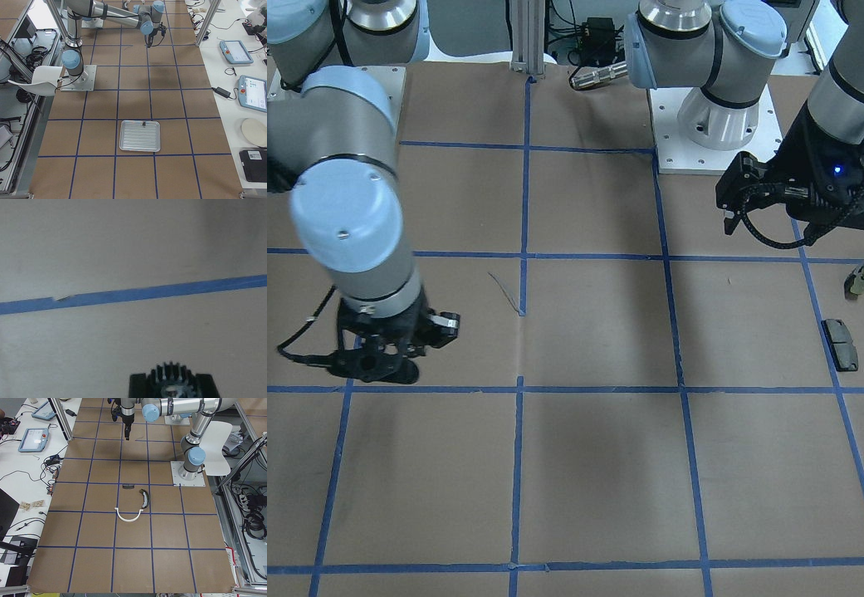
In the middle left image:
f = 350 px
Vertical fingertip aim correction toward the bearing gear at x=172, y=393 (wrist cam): up
